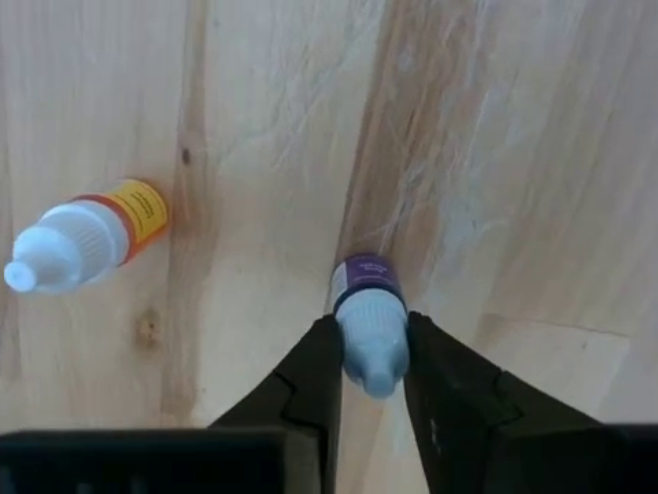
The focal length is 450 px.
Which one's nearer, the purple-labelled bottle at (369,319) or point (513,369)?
The closer one is the purple-labelled bottle at (369,319).
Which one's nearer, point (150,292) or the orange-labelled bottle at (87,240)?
The closer one is the orange-labelled bottle at (87,240).
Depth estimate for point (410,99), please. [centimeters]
11.6 cm.
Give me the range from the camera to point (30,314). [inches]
5.4 in, roughly.
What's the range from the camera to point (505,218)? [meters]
Somewhere near 0.126 m.
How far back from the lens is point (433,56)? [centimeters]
It's roughly 11.3 cm from the lens.
